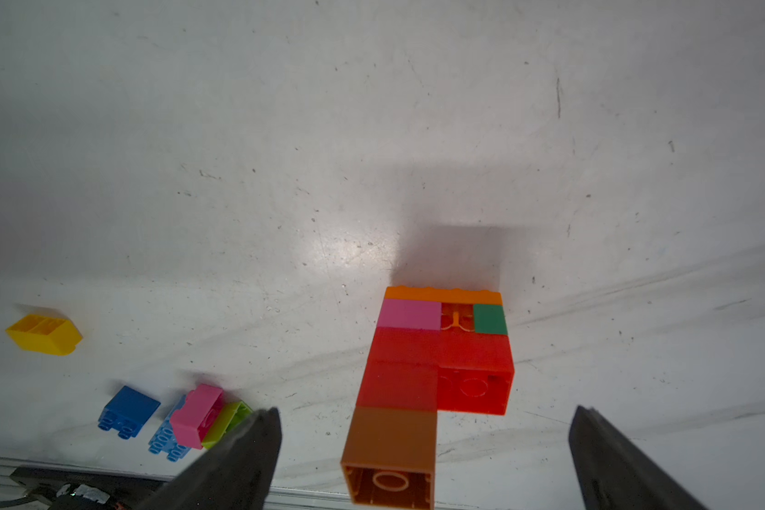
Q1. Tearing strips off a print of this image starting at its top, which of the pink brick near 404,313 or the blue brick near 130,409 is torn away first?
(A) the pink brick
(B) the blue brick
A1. (A)

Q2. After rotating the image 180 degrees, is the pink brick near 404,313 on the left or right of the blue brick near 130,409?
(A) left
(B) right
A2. (A)

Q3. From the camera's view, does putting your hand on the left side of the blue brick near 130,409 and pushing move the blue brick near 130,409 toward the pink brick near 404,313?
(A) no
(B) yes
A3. (B)

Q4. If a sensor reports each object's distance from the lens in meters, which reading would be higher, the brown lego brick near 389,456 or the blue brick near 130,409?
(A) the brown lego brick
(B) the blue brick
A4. (B)

